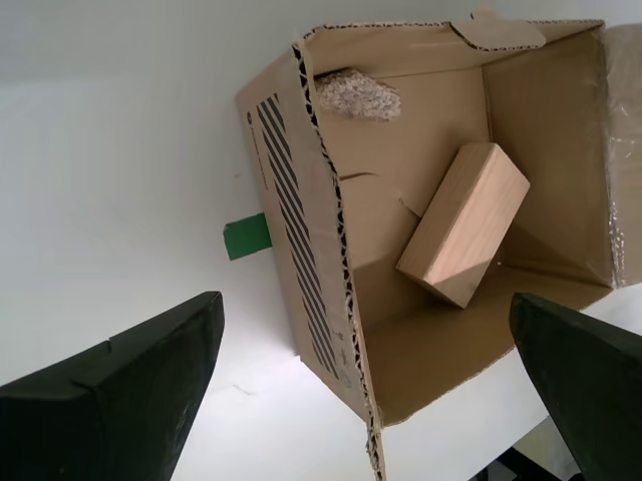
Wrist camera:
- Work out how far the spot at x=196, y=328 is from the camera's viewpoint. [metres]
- 0.087 metres
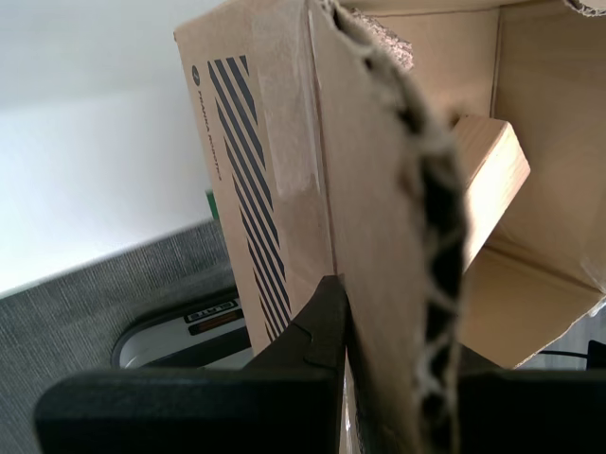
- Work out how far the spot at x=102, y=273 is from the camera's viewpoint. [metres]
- 0.690 metres
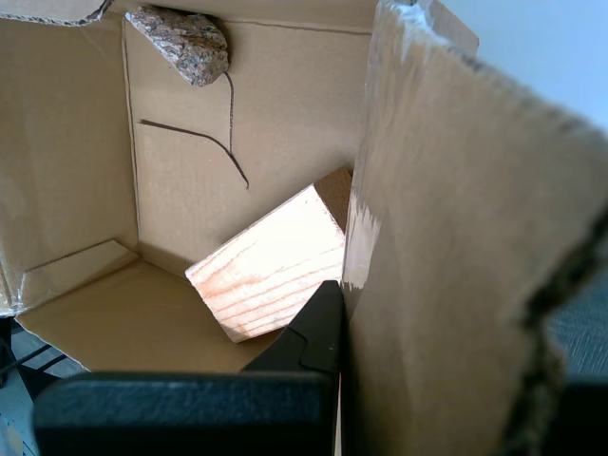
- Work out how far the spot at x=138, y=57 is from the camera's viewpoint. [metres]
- 0.255 metres
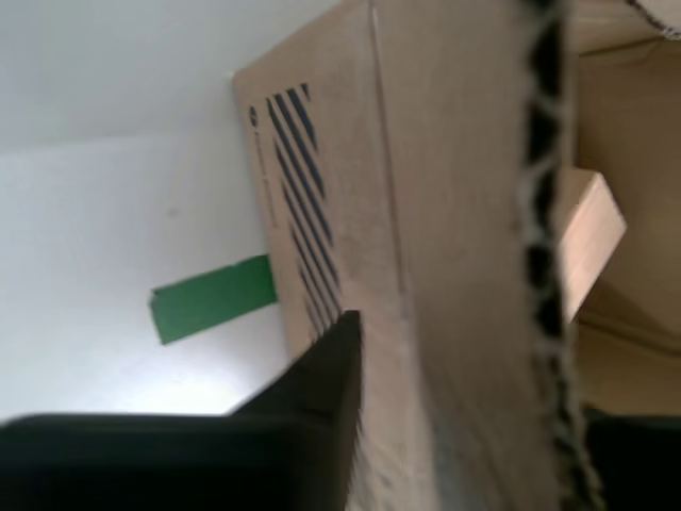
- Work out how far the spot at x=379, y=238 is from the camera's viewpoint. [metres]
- 0.104 metres
